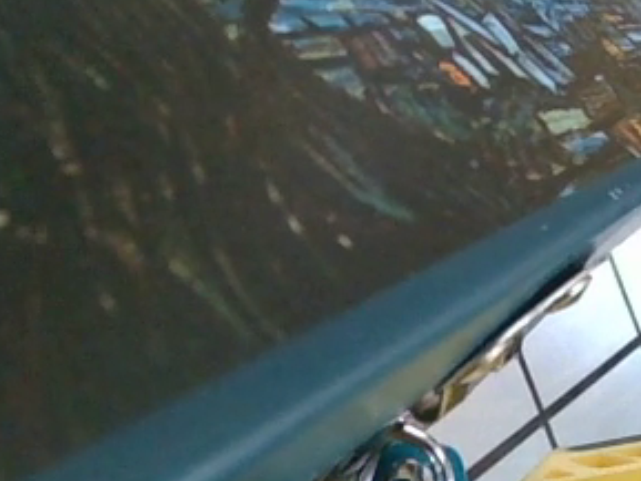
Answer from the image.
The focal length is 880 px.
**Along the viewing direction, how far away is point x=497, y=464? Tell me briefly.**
The depth is 251 millimeters.

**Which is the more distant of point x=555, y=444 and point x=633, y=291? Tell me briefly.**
point x=633, y=291

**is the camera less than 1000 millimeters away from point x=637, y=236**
Yes

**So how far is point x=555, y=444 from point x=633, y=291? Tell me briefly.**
It comes to 112 millimeters.

